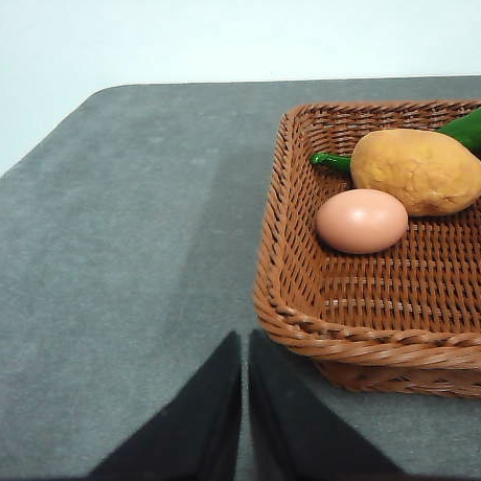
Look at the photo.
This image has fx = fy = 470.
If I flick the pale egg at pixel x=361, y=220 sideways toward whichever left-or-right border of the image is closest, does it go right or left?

right

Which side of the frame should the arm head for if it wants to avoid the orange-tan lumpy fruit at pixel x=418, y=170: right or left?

left

